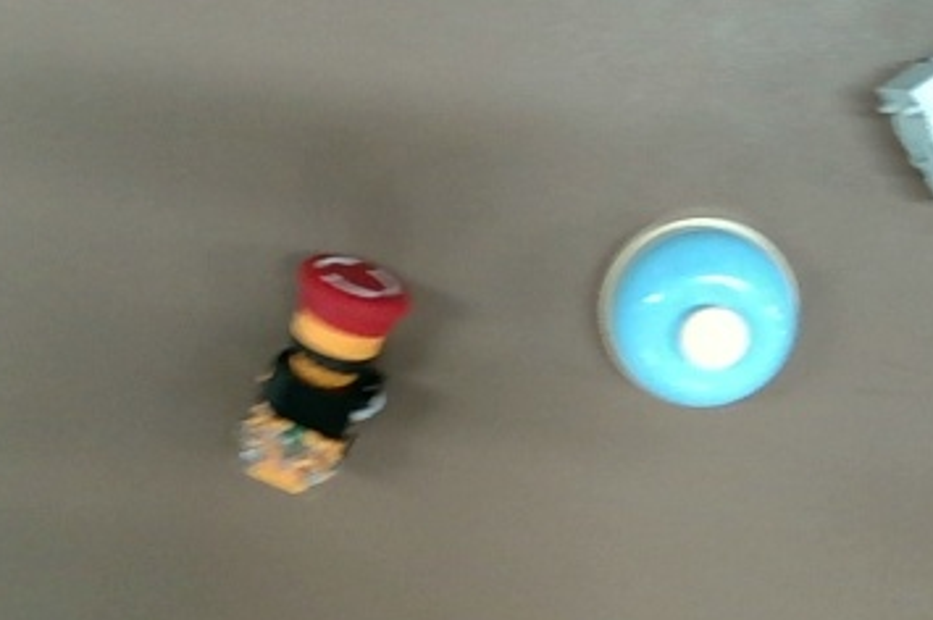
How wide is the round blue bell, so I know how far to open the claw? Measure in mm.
It measures about 62mm.

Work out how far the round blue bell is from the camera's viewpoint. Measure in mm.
It's roughly 312mm from the lens.

